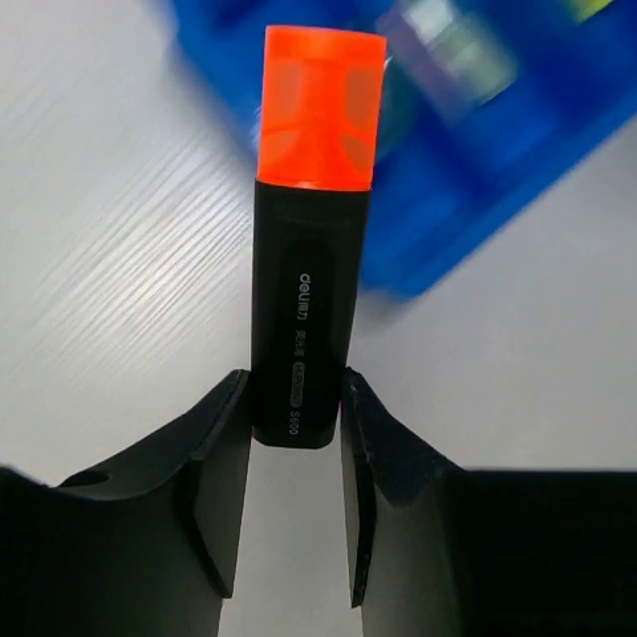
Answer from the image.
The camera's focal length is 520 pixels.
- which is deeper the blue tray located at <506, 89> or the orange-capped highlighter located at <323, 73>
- the blue tray
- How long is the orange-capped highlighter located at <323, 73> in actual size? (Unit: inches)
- 4.1 in
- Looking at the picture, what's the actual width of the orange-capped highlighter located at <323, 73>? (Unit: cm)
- 2.6 cm
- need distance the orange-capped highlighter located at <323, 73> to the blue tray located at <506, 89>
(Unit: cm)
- 26.7 cm
